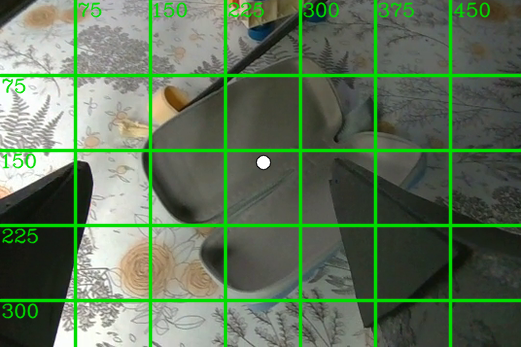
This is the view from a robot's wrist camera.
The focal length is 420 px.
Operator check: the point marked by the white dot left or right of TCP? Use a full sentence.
For alignment with the point marked by the white dot, the direction of travel is right.
